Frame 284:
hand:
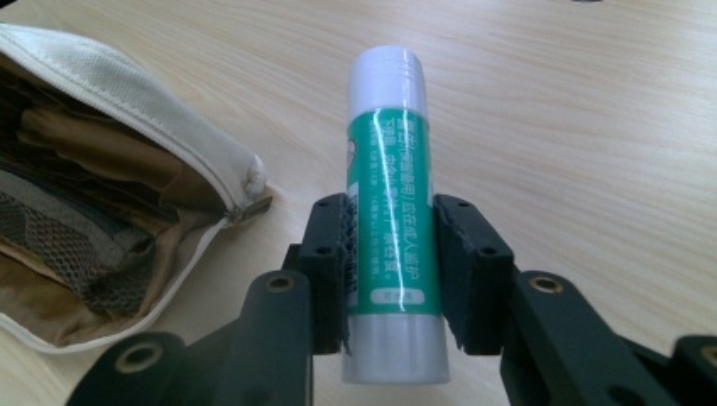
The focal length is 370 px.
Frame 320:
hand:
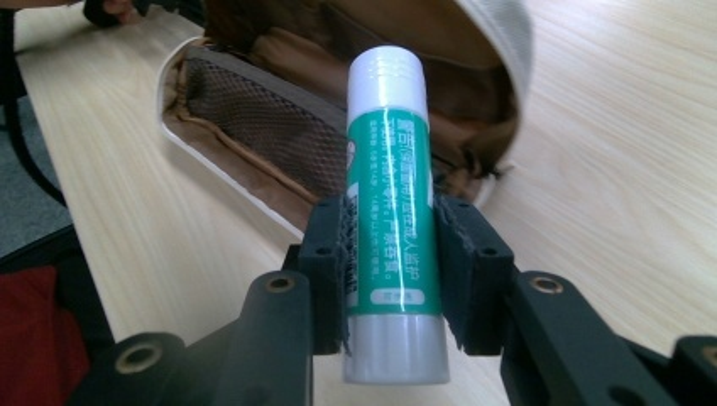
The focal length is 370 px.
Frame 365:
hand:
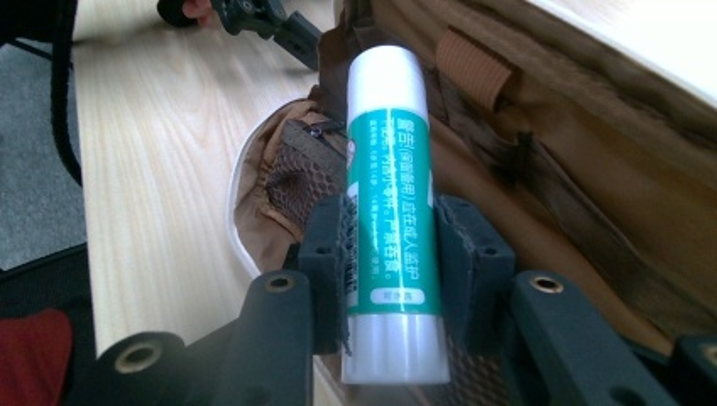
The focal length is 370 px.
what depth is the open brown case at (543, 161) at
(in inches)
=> 4.9in.
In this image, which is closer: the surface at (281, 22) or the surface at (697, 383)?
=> The surface at (697, 383), I think.
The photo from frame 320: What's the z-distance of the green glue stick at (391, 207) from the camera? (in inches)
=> The green glue stick at (391, 207) sits about 3.6in away.
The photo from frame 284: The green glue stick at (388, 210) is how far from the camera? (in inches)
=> Estimated at 3.6in.
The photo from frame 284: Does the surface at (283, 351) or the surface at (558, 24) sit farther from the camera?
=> The more distant is the surface at (558, 24).
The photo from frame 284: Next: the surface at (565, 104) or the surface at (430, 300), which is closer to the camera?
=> It's the surface at (430, 300).
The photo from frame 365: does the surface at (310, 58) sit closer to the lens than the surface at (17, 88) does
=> Yes
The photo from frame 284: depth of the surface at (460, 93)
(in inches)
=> It's roughly 9.5in from the lens.
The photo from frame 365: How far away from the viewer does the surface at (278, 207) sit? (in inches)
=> It's 7.2in away.
